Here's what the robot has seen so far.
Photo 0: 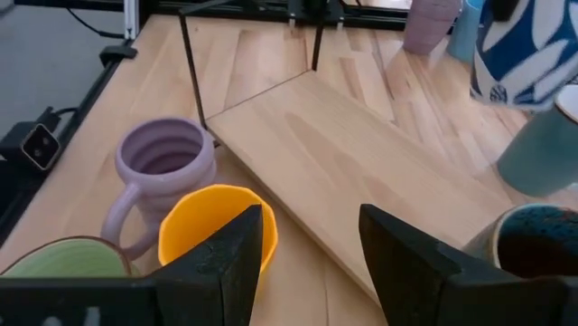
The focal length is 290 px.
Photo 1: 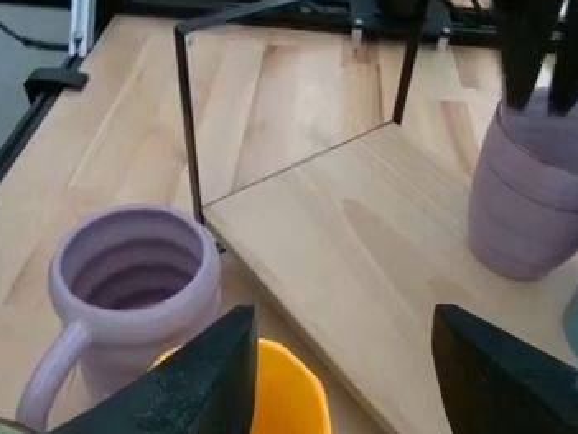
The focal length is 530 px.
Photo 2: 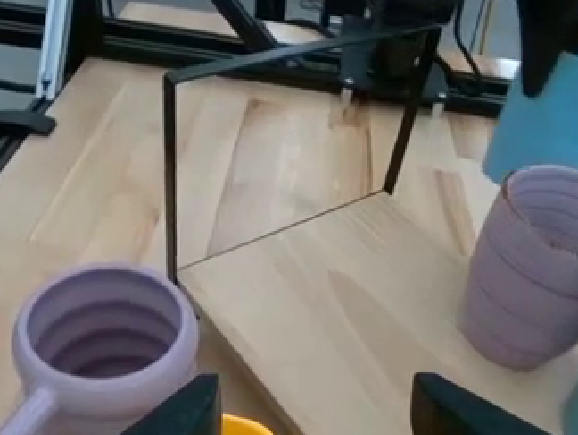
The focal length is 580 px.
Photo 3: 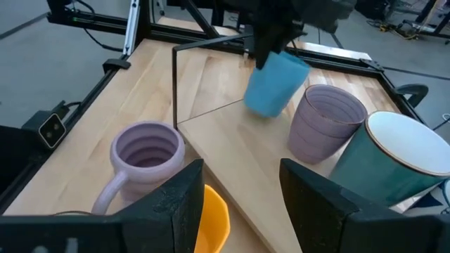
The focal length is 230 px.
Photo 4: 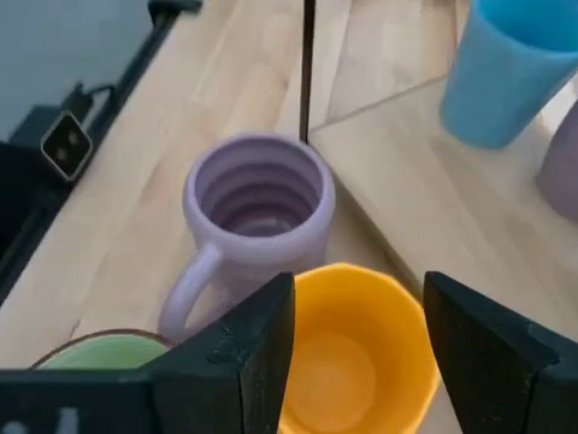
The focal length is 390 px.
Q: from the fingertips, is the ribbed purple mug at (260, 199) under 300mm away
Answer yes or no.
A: yes
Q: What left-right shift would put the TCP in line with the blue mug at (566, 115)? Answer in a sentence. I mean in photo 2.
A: The sideways correction needed to align the end effector with the blue mug at (566, 115) is 186mm right.
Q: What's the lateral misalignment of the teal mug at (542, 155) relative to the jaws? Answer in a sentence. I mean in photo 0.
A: The left-right offset of the teal mug at (542, 155) with respect to the end effector is 301mm right.
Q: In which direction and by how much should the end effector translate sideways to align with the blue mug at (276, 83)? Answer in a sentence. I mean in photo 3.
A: Seen from the wrist camera, the blue mug at (276, 83) is offset from the fingertips by 72mm right.
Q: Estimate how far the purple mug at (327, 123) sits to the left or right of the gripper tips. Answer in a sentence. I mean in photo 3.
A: Seen from the wrist camera, the purple mug at (327, 123) is offset from the fingertips by 123mm right.
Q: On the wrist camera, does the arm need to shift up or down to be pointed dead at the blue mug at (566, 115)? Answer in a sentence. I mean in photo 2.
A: To face the blue mug at (566, 115) head-on, the arm should shift in its camera frame up.
